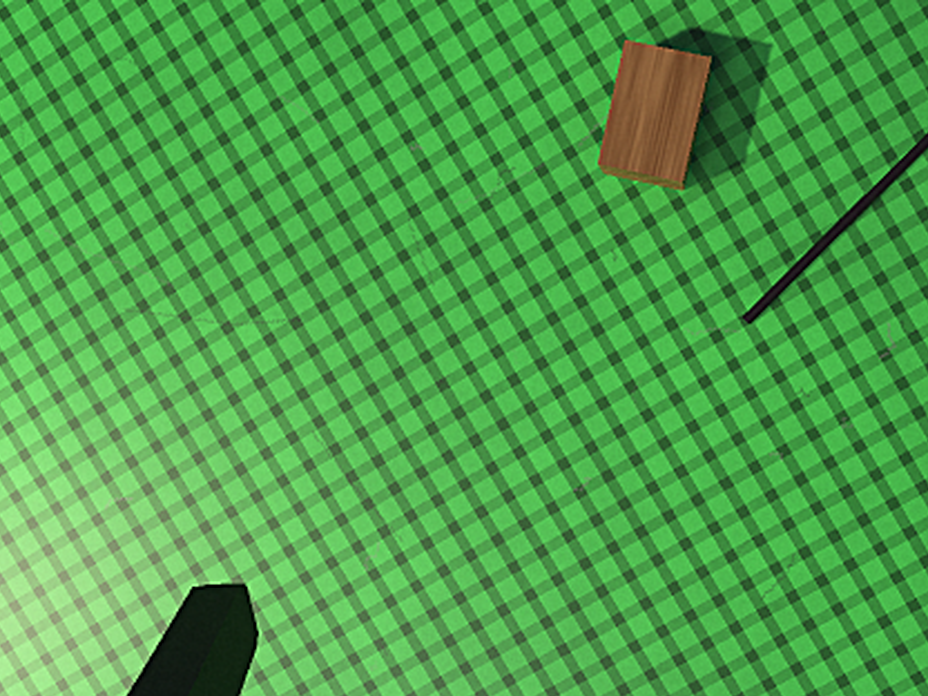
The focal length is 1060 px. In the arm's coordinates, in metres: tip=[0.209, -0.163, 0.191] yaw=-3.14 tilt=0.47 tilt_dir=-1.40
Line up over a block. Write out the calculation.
Block: at (654, 114)
Going straight down, the gripper lands at: (703, 419)
Gap right in the image ~ -0.012 m
Gap up in the image ~ 0.086 m
Image right, in the arm's axes = (cos(yaw), sin(yaw)) = (cos(-3.14), sin(-3.14)) = (-1.000, -0.002)
Image up, in the arm's axes = (-sin(yaw), cos(yaw)) = (0.002, -1.000)
Move = gap right * image right + gap up * image up = -0.012 * (-1.000, -0.002) + 0.086 * (0.002, -1.000) = (0.012, -0.086) m
Target = tip + move = (0.209, -0.163) + (0.012, -0.086) = (0.221, -0.249) m
Distance to move = sqrt(0.012**2 + (-0.086)**2) = 0.087 m
Lined up before the move (within 0.02 m)? 0.087 >= 0.02, so no
